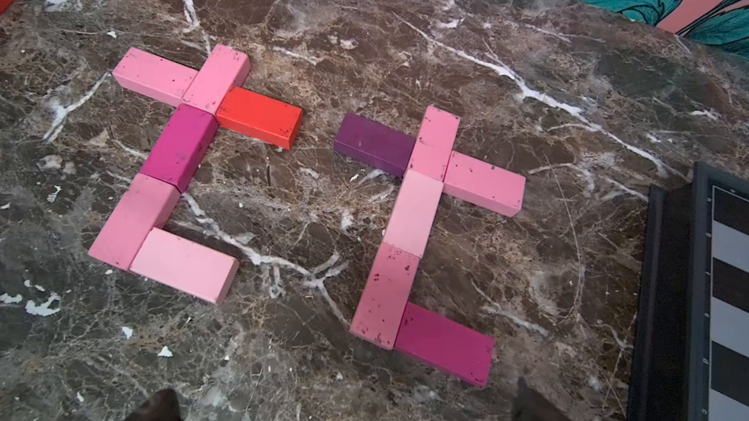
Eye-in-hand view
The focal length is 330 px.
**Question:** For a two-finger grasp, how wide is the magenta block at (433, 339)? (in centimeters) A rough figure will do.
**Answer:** 3 cm

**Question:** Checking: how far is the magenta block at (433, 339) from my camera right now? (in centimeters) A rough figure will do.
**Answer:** 21 cm

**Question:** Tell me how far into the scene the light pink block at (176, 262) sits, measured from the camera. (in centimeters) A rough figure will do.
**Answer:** 21 cm

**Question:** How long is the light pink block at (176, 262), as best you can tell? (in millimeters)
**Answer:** 63 mm

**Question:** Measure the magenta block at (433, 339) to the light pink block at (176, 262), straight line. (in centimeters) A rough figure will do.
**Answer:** 17 cm

